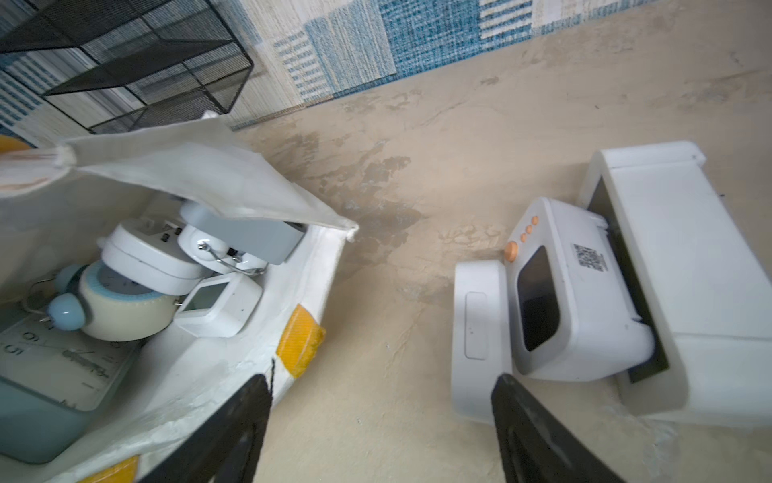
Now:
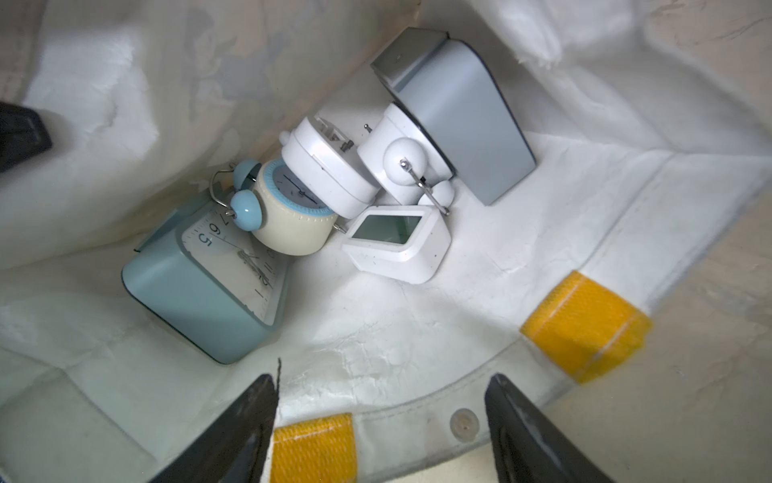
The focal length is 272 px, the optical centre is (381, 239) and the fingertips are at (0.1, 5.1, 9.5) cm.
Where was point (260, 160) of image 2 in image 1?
[87, 262]
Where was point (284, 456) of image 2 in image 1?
out of view
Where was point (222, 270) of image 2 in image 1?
[32, 373]
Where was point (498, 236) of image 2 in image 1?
[284, 285]
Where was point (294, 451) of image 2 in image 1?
out of view
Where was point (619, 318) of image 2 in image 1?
[309, 329]
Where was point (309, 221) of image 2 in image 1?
[138, 306]
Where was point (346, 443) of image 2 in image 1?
[126, 477]
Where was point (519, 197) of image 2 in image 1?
[298, 254]
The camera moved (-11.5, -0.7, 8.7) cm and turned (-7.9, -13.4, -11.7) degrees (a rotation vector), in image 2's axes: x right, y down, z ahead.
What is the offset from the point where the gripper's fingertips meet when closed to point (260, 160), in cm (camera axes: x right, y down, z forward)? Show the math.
In image 1: (87, 262)
Lens distortion: small
With the camera's turn undone = (87, 262) rotated by (7.9, 13.4, 11.7) degrees = (201, 180)
Shift in x = 201 - 260 = -59 px
Pixels from centre = 201 - 381 = -180 px
Depth = (focal length * move right - pixels from centre * move ahead) / shift = (272 * (-11.5) - (-180) * 8.7) / (-59) = (-3128 - (-1566)) / (-59) = -1562 / (-59) = 26.5 cm
Right of the camera ~ -11.8 cm
Down from the camera ~ -7.1 cm
Offset = (right, down, depth) - fingertips = (-11.8, -7.1, 26.5) - (0.1, 5.1, 9.5) = (-11.9, -12.2, 17.0) cm
Would the fingertips close on that exact spot? no
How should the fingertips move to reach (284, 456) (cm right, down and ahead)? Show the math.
In image 1: out of view, so can't triangulate
Depth by eye ~ 12.3 cm
Right of the camera ~ -4.4 cm
Down from the camera ~ 9.2 cm
Offset = (right, down, depth) - fingertips = (-4.4, 9.2, 12.3) - (0.1, 5.1, 9.5) = (-4.5, 4.1, 2.8) cm
Would the fingertips close on that exact spot? no
